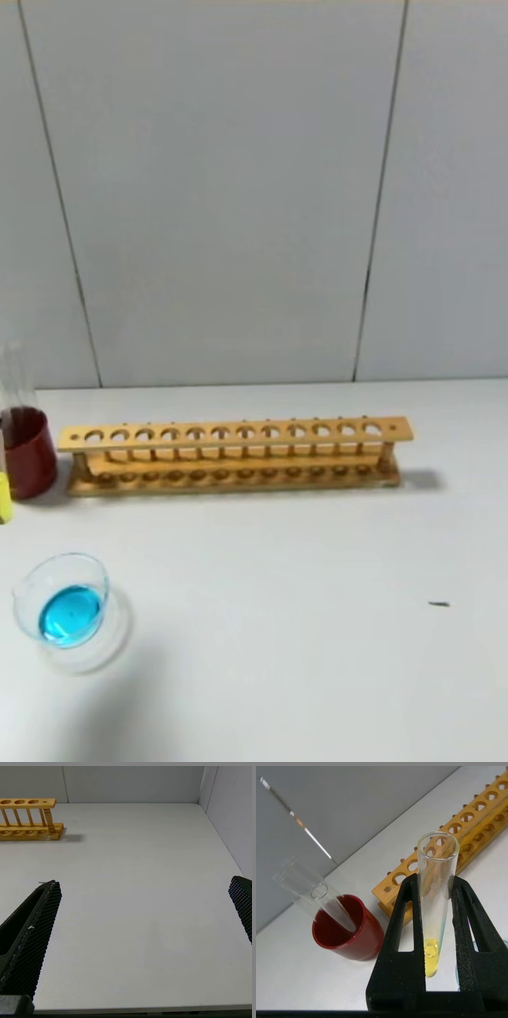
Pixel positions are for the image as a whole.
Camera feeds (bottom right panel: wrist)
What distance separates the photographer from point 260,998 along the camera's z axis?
419mm

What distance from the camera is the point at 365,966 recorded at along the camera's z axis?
1.225ft

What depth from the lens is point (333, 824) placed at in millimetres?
452

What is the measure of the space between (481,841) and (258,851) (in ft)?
1.27

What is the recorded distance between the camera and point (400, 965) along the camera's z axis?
0.254 ft

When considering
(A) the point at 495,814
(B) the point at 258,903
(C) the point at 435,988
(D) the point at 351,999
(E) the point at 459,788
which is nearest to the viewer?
(C) the point at 435,988

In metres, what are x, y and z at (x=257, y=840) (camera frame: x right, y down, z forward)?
(-0.198, -0.084, 0.396)

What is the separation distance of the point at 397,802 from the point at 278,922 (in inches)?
14.07

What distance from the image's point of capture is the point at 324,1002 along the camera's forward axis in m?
0.37

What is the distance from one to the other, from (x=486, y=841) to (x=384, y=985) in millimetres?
393

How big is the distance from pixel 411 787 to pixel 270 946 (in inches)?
17.42

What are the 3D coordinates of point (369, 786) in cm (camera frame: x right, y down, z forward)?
(-2.3, -20.5, 44.5)

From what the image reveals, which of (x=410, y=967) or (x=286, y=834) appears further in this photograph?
(x=286, y=834)

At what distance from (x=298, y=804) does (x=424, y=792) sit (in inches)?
11.48

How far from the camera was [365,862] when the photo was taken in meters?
0.49

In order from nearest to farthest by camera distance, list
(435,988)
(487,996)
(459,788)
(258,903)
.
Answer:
1. (487,996)
2. (435,988)
3. (258,903)
4. (459,788)

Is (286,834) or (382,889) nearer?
(382,889)

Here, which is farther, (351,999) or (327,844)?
(327,844)

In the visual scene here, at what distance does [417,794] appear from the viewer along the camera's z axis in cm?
52.3

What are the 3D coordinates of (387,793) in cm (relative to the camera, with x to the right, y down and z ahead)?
(1.3, -20.8, 47.8)

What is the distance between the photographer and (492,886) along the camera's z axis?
1.169 feet

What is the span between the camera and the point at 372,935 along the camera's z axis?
341 mm

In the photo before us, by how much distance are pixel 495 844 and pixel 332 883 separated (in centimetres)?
33.7
